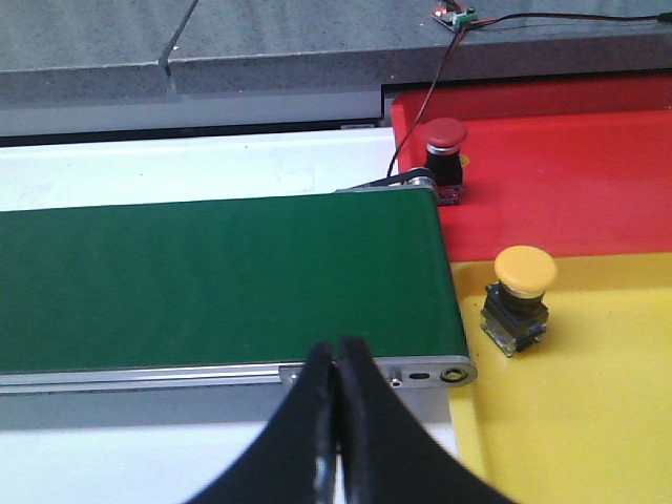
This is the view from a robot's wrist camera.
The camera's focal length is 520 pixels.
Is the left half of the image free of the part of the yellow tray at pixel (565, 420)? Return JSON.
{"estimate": "yes"}
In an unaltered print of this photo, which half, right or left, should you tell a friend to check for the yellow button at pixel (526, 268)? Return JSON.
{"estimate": "right"}
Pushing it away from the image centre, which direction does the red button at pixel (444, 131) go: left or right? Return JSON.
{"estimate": "right"}
